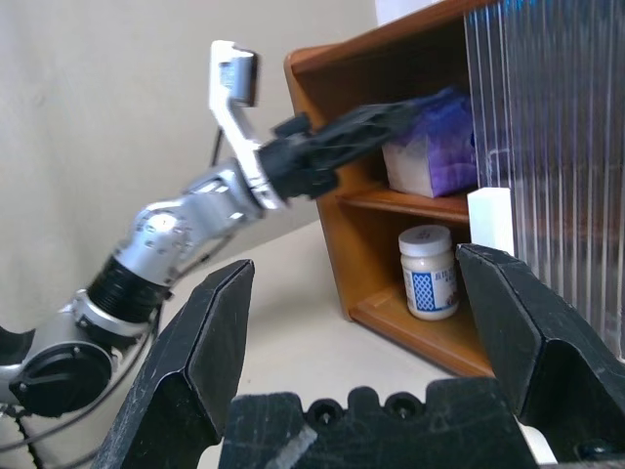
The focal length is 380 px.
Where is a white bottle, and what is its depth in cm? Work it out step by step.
Location: (428, 264)
Edge pixels: (423, 225), (435, 319)
Size in pixels = sqrt((435 - 423)^2 + (319 - 225)^2) = 95 px
Real size ≈ 10.6 cm
Distance = focal length * real size / size in pixels = 380 * 10.6 / 95 = 42.4 cm
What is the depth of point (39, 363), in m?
0.29
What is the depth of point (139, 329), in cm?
33.5
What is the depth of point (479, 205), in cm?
25.5
